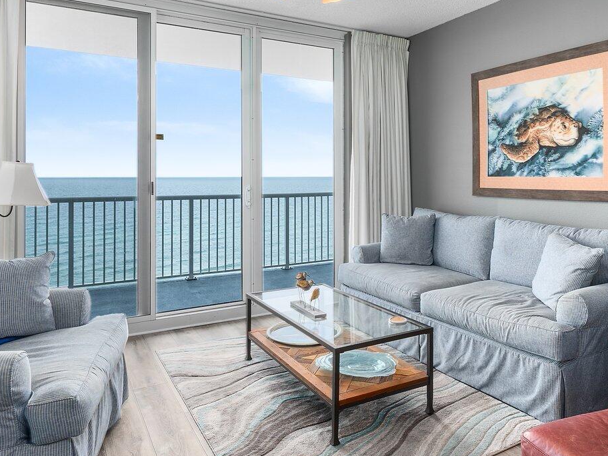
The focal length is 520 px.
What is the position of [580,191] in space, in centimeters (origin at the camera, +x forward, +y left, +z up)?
(339, -187, 26)

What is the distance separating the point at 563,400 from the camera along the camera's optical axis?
2.52 m

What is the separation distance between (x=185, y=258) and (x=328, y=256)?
1.70 m

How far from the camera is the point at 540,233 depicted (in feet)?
11.1

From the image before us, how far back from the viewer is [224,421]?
265 cm

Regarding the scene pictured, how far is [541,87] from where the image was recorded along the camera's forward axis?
3.58 metres

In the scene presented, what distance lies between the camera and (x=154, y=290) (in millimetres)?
4078

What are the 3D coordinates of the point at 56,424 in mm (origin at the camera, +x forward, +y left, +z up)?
(1820, 797, -625)

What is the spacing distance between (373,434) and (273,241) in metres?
3.60

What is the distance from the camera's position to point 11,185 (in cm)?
292

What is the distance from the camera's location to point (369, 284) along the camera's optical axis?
385 cm

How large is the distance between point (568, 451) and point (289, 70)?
3823 millimetres

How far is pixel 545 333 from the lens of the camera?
252cm

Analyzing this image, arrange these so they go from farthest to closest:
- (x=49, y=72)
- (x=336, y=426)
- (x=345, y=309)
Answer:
1. (x=49, y=72)
2. (x=345, y=309)
3. (x=336, y=426)

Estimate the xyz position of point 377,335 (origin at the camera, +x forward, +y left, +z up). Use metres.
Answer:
(2.54, -0.36, -0.50)

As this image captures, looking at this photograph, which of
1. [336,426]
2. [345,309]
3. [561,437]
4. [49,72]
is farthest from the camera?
[49,72]

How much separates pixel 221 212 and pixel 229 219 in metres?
0.11

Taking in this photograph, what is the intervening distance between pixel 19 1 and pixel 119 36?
2.21 ft

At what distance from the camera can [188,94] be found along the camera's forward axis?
4.11 meters

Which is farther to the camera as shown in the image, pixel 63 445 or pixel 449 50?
pixel 449 50

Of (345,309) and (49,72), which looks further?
(49,72)

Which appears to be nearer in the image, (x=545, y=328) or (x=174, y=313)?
(x=545, y=328)

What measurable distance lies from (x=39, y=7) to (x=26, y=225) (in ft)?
5.04
